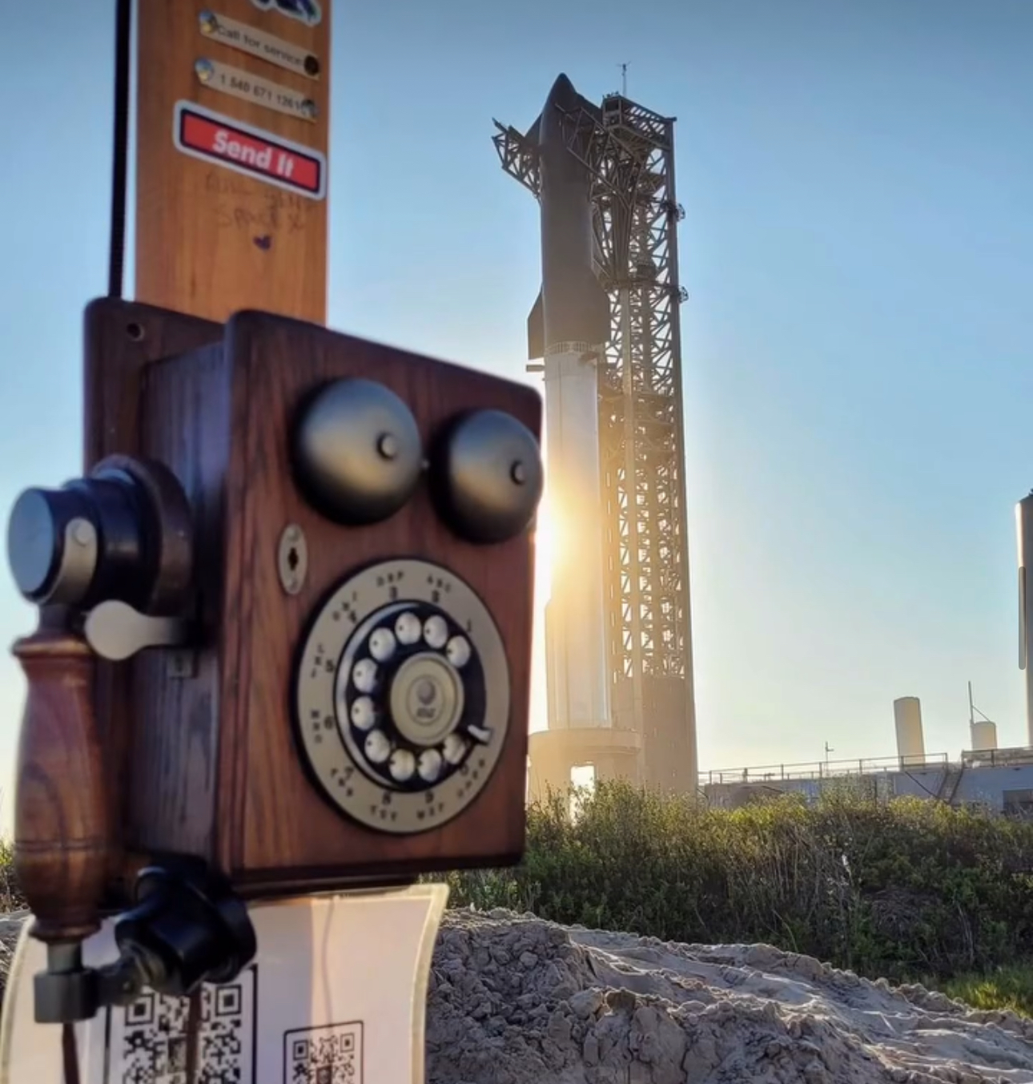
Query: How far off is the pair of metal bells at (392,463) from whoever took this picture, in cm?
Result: I'd say 102.1 centimetres.
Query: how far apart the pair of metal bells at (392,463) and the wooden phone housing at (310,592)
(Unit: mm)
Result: Around 80 millimetres, point to point.
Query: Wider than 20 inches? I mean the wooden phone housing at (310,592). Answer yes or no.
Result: No.
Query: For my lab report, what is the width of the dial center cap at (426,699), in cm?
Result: It's about 4.8 centimetres across.
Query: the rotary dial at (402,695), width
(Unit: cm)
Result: Approximately 14.0 centimetres.
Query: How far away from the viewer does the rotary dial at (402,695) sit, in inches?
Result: Looks like 39.5 inches.
